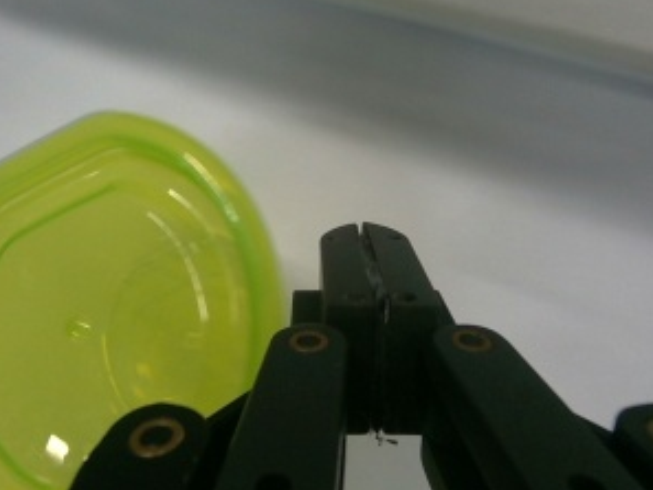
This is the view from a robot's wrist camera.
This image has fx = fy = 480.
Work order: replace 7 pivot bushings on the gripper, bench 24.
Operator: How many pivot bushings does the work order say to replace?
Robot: 7 pivot bushings
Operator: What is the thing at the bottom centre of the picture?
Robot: It is a black mechanical gripper with its jaws closed.
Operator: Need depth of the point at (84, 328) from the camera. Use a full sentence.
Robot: In this image, the depth of the point at (84, 328) is roughly 172 mm.
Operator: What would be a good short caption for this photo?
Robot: Robot gripper beside translucent plastic
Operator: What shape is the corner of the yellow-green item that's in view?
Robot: It is broadly rounded, with a smooth curved edge.
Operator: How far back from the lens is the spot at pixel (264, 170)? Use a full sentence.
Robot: The camera sees the spot at pixel (264, 170) at a depth of 177 mm.
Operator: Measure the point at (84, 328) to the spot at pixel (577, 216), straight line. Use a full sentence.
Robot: The point at (84, 328) and the spot at pixel (577, 216) are 172 mm apart.
